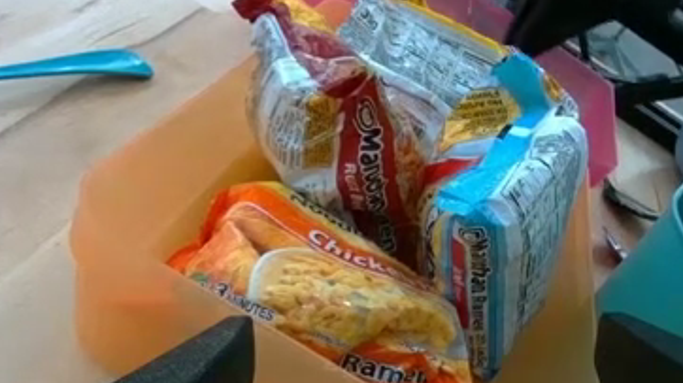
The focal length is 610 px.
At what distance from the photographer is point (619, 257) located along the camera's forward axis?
0.456 metres

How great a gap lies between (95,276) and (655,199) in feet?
1.782

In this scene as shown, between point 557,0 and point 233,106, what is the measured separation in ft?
0.901

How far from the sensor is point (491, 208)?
0.668 feet

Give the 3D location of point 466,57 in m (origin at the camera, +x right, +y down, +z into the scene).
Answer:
(0.070, -0.074, 0.341)

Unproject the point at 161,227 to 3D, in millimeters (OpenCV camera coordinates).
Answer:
(-66, 14, 228)

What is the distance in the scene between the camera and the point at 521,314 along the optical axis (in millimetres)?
246

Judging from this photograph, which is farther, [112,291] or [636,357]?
[112,291]

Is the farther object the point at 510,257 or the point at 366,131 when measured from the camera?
the point at 366,131

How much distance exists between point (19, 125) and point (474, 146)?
0.660 ft

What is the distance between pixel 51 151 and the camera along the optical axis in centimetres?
27.8

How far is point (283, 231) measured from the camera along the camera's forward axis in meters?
0.230

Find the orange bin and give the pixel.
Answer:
(140, 265)

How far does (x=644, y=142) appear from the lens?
67.3 cm

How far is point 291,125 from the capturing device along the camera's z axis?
0.252m

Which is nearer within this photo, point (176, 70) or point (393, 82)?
point (393, 82)

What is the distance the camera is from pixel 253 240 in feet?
0.723

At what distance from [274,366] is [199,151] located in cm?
10.0
